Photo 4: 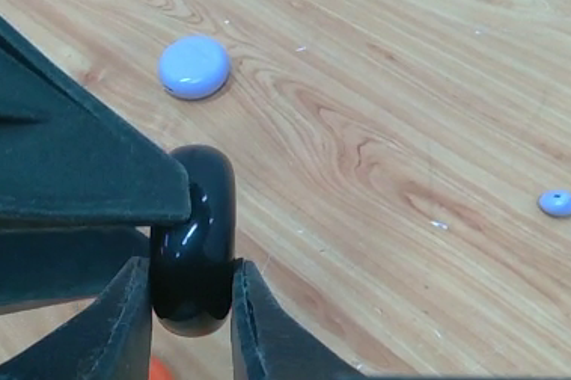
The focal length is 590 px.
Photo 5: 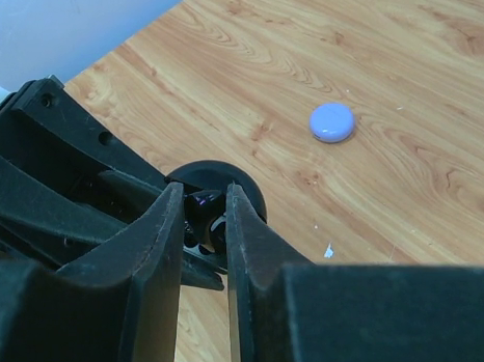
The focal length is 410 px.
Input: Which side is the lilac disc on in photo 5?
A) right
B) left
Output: A
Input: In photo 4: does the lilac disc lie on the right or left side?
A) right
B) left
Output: B
